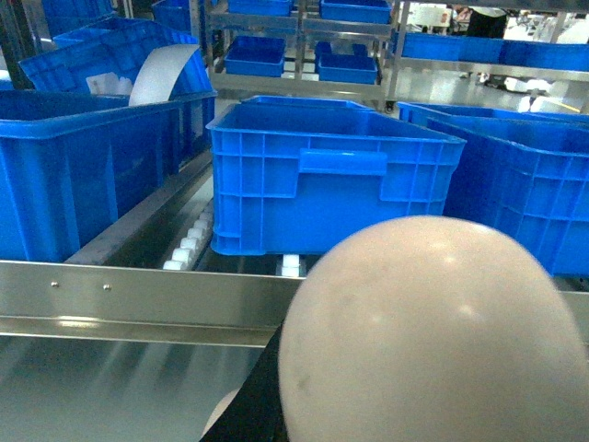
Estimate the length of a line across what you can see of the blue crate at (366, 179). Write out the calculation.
Actual size ≈ 30.0 cm
Opposite edges: (214, 179), (449, 179)
Size in the image = 449 - 214 = 235 px
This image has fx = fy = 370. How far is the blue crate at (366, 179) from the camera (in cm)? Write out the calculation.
Depth = focal length · actual size / size in the image = 370 · 30.0 / 235 = 47.2 cm
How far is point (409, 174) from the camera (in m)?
0.477
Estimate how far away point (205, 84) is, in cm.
101.1
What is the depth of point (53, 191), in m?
0.402
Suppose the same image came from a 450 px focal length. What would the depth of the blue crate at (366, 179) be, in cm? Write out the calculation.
Depth = focal length · actual size / size in the image = 450 · 30.0 / 235 = 57.4 cm
